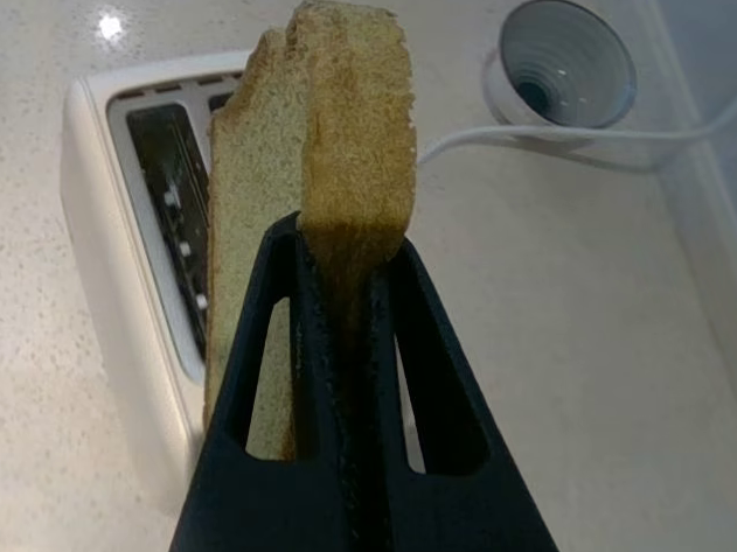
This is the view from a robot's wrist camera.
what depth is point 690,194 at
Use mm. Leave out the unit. 673
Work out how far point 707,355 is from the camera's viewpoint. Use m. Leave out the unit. 0.656
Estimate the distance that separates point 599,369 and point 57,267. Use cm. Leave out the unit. 41.6
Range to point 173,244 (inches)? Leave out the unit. 13.5
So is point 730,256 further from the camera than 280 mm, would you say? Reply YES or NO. YES
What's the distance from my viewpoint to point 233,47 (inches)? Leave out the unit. 22.7
